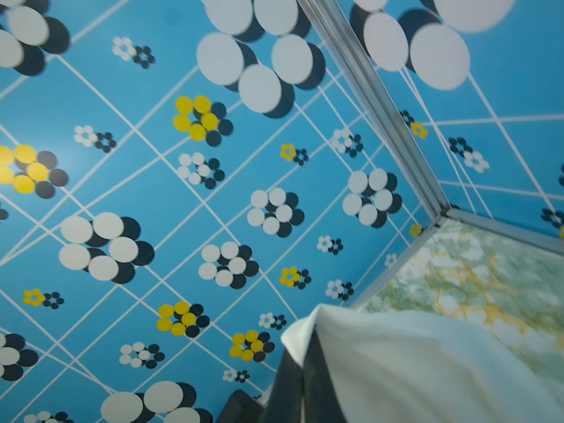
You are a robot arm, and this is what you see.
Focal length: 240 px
<question>In the actual world, the spot at (349,82) is how far from the spot at (473,275)?</question>
<answer>15.6 inches</answer>
<question>The spot at (349,82) is how far from the camera?</question>
<answer>18.4 inches</answer>
<question>Is the distance from the camera to the spot at (112,93) smaller than the distance from the camera to the spot at (437,59)?</question>
<answer>No</answer>
